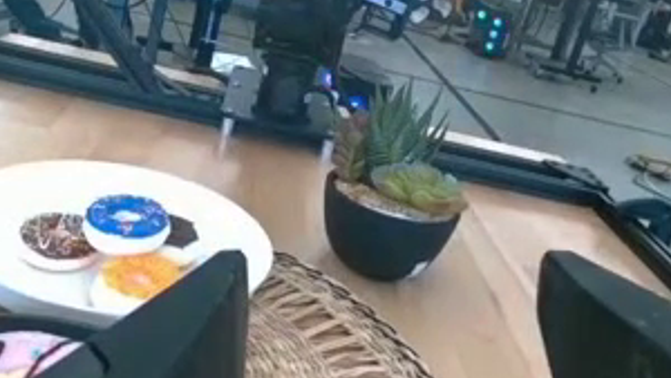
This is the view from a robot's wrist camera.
Question: In terms of distance to the camera, which is greater: the point at (x=537, y=168) or the point at (x=345, y=247)?
Answer: the point at (x=537, y=168)

Question: Tell me how far into the scene the point at (x=573, y=182) sits, measured from the camera. [mm]
Answer: 839mm

Question: From where this photo was taken, how far away is the point at (x=329, y=130) in mm?
Answer: 771mm

